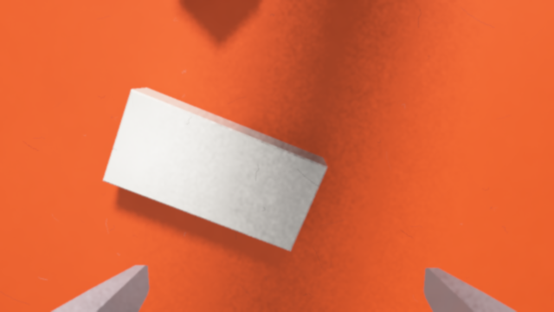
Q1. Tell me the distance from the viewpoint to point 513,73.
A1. 186 mm.

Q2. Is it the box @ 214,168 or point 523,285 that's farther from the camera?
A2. Point 523,285.

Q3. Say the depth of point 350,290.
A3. 212 mm.

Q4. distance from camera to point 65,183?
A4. 200 mm.

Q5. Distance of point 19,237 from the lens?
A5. 207 mm.

